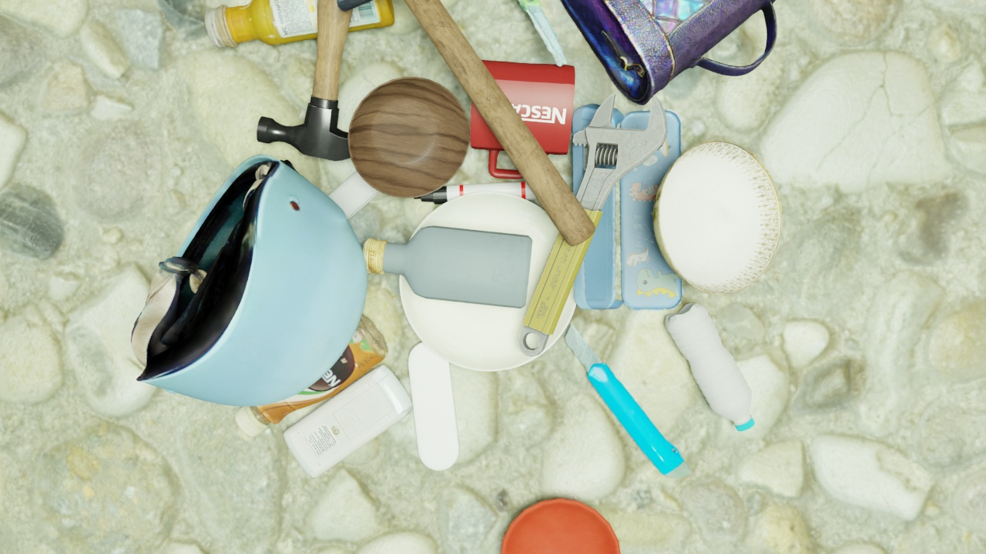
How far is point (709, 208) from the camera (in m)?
0.664
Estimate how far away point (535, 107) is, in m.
0.669
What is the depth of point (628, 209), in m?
0.706
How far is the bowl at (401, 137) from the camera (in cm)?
69.5
